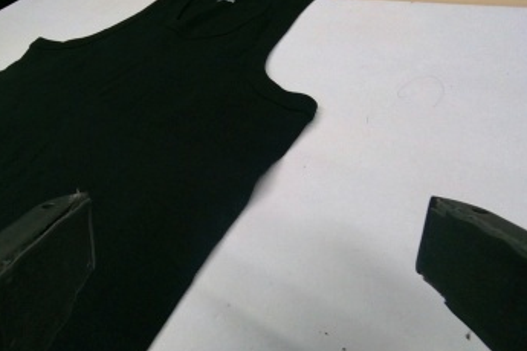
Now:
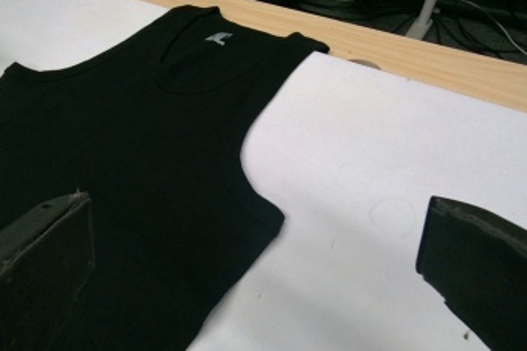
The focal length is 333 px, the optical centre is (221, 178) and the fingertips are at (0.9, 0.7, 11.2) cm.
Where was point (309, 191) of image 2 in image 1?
[337, 86]
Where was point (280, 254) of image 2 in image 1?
[317, 134]
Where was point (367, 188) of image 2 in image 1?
[391, 77]
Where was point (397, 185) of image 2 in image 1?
[421, 71]
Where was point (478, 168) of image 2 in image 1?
[493, 50]
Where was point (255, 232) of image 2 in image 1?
[292, 118]
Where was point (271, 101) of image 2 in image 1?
[287, 32]
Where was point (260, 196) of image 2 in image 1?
[291, 92]
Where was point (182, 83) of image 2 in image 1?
[200, 31]
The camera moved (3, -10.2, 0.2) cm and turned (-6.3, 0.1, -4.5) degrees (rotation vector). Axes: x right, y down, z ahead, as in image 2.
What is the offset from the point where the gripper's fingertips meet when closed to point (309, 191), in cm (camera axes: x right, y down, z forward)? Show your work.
In image 1: (337, 86)
Lens distortion: small
Without the rotation = (337, 86) rotated by (6.3, -0.1, 4.5) degrees = (349, 55)
Parallax in y = 55 - 191 = -136 px
Pixels from centre = 55 - 178 = -123 px
Depth = (focal length * move down - pixels from centre * move ahead) / parallax = (333 * (-10.2) - (-123) * 0.2) / (-136) = (-3396.6 - (-24.6)) / (-136) = -3372 / (-136) = 24.8 cm
Right of the camera = (x - centre x) * depth / focal length = (309 - 221) * 24.8 / 333 = 6.6 cm
Down from the camera = (y - centre y) * depth / focal length = (191 - 178) * 24.8 / 333 = 1.0 cm
From the fingertips = (right, down, depth) - fingertips = (6.6, 1.0, 24.8) - (0.9, 0.7, 11.2) = (5.7, 0.3, 13.6) cm
Between the fingers? no
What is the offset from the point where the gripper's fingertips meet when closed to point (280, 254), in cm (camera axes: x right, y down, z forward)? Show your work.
In image 1: (317, 134)
Lens distortion: small
Without the rotation = (317, 134) rotated by (6.3, -0.1, 4.5) degrees = (323, 104)
Parallax in y = 104 - 254 = -150 px
Pixels from centre = 104 - 178 = -74 px
Depth = (focal length * move down - pixels from centre * move ahead) / parallax = (333 * (-10.2) - (-74) * 0.2) / (-150) = (-3396.6 - (-14.8)) / (-150) = -3381.8 / (-150) = 22.5 cm
Right of the camera = (x - centre x) * depth / focal length = (280 - 221) * 22.5 / 333 = 4.0 cm
Down from the camera = (y - centre y) * depth / focal length = (254 - 178) * 22.5 / 333 = 5.1 cm
From the fingertips = (right, down, depth) - fingertips = (4.0, 5.1, 22.5) - (0.9, 0.7, 11.2) = (3.1, 4.4, 11.3) cm
Between the fingers? no
